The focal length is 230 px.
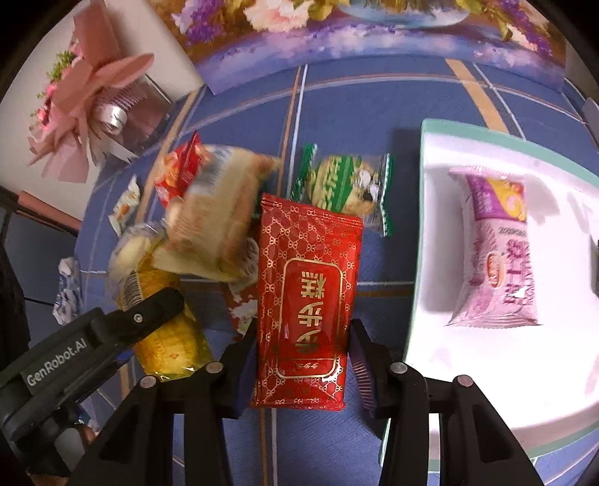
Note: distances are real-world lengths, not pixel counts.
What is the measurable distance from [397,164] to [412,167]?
0.01 meters

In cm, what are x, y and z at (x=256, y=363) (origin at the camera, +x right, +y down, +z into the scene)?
(-2.2, 4.6, 9.7)

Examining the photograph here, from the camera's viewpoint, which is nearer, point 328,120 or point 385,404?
point 385,404

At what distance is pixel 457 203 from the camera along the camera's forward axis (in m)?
0.13

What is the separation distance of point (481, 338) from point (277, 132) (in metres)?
0.25

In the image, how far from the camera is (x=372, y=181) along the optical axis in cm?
13.9

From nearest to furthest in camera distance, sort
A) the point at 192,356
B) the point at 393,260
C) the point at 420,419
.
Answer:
the point at 420,419
the point at 192,356
the point at 393,260

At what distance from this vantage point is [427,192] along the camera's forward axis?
141 millimetres

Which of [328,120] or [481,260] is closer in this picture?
[481,260]

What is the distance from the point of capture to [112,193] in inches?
13.39

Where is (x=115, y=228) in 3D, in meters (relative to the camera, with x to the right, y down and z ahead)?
(-0.301, -0.055, 0.274)

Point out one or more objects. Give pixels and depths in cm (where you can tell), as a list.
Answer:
- green biscuit packet (344, 186): 14.5 cm
- yellow packet (168, 343): 11.2 cm
- purple packet (498, 257): 8.9 cm
- red patterned packet (307, 280): 11.0 cm
- pink bouquet (86, 97)

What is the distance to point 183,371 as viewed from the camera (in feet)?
0.37

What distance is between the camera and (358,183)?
0.467ft

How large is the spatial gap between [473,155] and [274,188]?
0.567ft

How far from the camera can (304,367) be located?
0.345ft

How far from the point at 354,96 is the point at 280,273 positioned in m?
0.20

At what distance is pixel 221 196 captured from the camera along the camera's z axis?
0.13 metres
